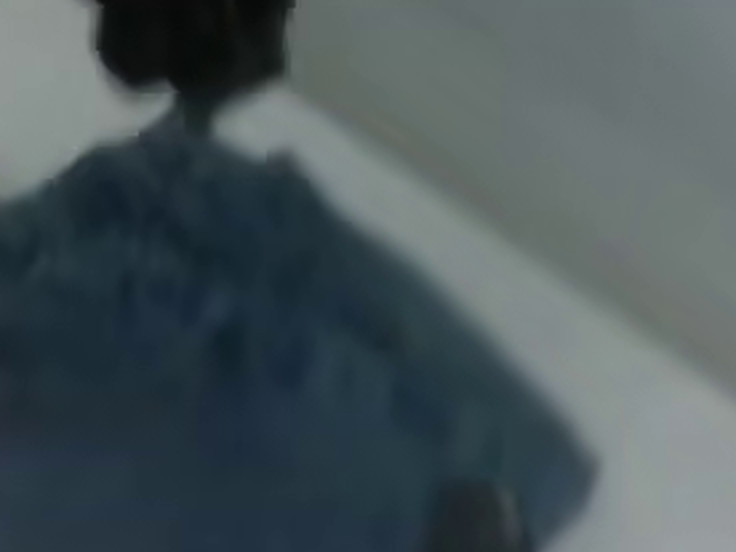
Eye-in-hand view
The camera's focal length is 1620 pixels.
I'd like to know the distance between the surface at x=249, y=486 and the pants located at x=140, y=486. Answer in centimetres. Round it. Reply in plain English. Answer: They're about 4 centimeters apart.
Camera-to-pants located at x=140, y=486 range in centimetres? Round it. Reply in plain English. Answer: The pants located at x=140, y=486 sit about 59 centimeters away.
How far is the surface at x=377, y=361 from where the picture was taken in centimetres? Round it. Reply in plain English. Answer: 63 centimeters.
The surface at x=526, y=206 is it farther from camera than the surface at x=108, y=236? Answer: yep
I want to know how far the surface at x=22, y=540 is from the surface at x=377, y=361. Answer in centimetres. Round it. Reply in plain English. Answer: Best guess: 15 centimeters.
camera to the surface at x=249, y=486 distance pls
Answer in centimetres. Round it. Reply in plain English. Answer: Roughly 60 centimeters from the viewpoint.
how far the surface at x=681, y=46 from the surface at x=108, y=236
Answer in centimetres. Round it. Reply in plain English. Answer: roughly 25 centimeters
